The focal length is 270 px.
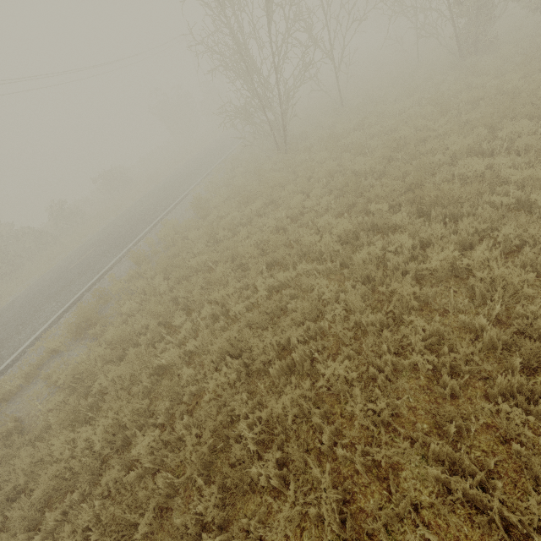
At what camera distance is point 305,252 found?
23.0ft

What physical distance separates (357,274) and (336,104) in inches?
591

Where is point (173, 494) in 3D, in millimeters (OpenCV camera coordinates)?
(-1406, 3248, 3930)

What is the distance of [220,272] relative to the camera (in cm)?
690

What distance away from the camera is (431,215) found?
5906 mm

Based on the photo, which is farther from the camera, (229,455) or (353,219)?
(353,219)

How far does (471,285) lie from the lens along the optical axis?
14.5 ft

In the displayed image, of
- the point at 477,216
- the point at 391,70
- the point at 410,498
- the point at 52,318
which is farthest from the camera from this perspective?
the point at 391,70

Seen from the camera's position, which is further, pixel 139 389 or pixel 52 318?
pixel 52 318

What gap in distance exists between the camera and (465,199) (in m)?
5.85

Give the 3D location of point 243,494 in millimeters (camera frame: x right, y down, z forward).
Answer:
(-369, 3001, 3631)

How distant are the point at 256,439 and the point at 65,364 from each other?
682 centimetres

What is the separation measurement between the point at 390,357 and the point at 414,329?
735 mm

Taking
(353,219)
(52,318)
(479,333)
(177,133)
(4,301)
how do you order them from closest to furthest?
1. (479,333)
2. (353,219)
3. (52,318)
4. (4,301)
5. (177,133)

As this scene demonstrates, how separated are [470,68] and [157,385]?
54.3 ft

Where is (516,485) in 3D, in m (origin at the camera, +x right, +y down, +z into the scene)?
(2.48, 2.17, 2.72)

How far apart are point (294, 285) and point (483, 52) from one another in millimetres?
16414

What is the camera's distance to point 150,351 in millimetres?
6480

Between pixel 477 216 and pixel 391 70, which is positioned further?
pixel 391 70

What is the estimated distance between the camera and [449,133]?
309 inches

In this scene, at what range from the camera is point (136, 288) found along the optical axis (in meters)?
8.95

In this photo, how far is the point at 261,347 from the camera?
4809 millimetres

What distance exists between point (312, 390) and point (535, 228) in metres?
4.54
